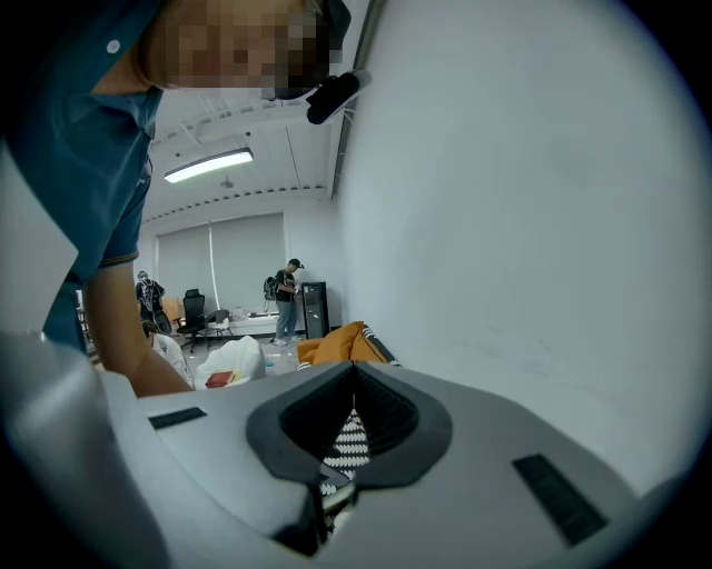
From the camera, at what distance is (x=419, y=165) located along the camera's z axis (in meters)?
0.531

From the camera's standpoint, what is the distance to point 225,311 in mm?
2647

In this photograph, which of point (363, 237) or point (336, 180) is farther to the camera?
point (336, 180)

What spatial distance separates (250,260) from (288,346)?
72.50 inches

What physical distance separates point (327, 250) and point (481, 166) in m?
2.987

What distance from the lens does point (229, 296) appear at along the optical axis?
2990 millimetres

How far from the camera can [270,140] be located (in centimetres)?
155.6

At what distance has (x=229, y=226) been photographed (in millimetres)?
2874

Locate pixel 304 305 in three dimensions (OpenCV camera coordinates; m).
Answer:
(-0.841, 0.374, 2.553)

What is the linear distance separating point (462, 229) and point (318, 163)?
8.637 ft

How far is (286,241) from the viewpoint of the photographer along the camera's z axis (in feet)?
9.940

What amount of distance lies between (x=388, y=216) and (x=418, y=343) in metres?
0.672

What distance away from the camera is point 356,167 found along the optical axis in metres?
1.428

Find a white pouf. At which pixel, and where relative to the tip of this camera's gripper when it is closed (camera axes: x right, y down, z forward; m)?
(235, 359), offset (-1.301, 0.784, 1.358)

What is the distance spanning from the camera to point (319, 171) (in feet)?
8.080

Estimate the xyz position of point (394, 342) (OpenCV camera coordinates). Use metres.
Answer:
(0.214, 0.362, 0.940)

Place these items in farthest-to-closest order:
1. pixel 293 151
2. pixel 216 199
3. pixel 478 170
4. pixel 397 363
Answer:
pixel 216 199
pixel 293 151
pixel 397 363
pixel 478 170

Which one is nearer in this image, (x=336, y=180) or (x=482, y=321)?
(x=482, y=321)
